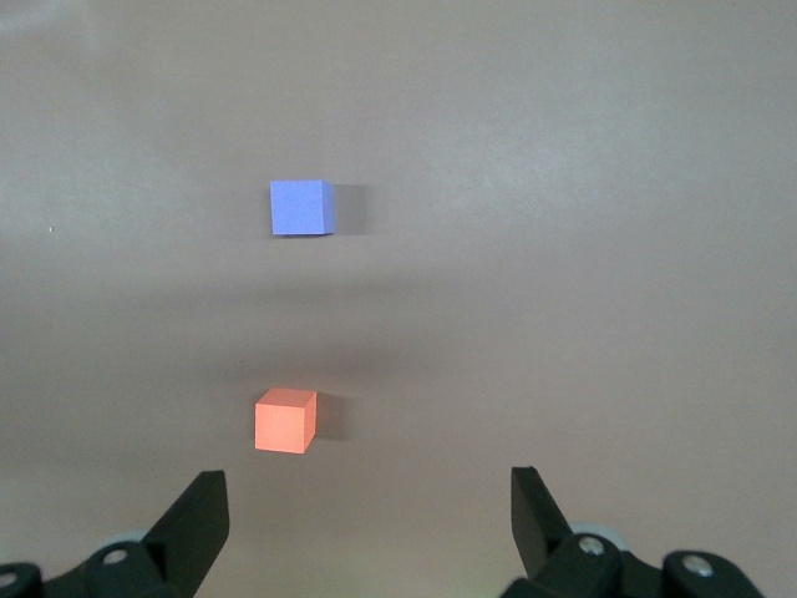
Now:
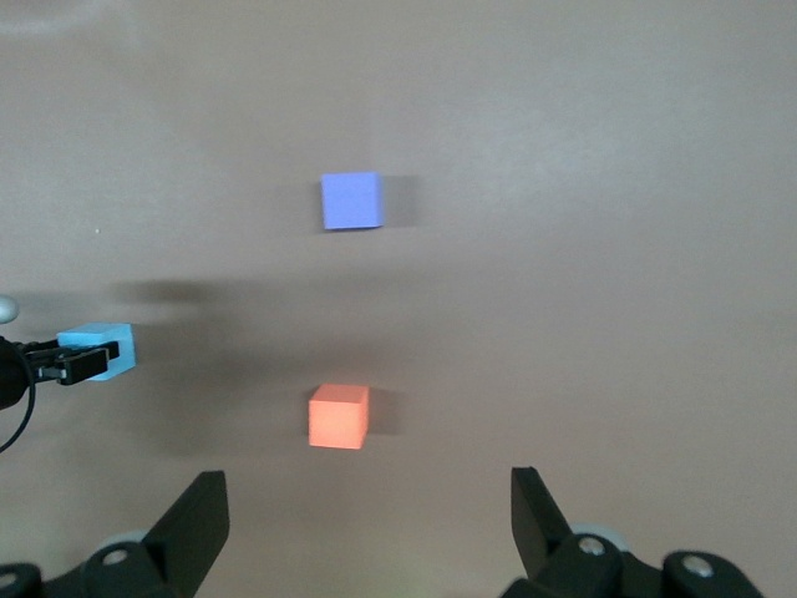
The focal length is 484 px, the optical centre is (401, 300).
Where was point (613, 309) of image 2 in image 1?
[557, 321]
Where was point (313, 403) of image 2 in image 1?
[259, 407]
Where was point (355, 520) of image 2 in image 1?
[303, 525]
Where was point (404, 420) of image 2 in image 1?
[352, 426]
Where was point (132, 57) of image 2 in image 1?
[89, 59]
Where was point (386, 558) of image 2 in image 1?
[333, 565]
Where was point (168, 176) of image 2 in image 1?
[123, 177]
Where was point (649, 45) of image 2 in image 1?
[592, 66]
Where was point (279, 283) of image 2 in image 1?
[231, 287]
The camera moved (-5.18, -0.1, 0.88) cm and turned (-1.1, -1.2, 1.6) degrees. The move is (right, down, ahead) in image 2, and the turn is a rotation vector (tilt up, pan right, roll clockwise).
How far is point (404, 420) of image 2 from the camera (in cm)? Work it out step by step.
In image 1: (352, 426)
Lens distortion: small
Corrected for the turn = (352, 426) rotated by (1.1, 1.2, -1.6) degrees = (366, 417)
Disparity in x = 366 − 404 = -38 px
Pixels from centre = 366 − 401 = -35 px
Depth = (focal length × move right − pixels from centre × move ahead) / disparity = (484 × (-5.18) − (-35) × 0.88) / (-38) = (-2507.12 − (-30.8)) / (-38) = -2476.32 / (-38) = 65.2 cm
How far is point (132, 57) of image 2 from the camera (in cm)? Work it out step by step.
In image 1: (89, 59)
Lens distortion: small
Corrected for the turn = (89, 59) rotated by (1.1, 1.2, -1.6) degrees = (94, 59)
Disparity in x = 94 − 132 = -38 px
Pixels from centre = 94 − 401 = -307 px
Depth = (focal length × move right − pixels from centre × move ahead) / disparity = (484 × (-5.18) − (-307) × 0.88) / (-38) = (-2507.12 − (-270.16)) / (-38) = -2236.96 / (-38) = 58.9 cm
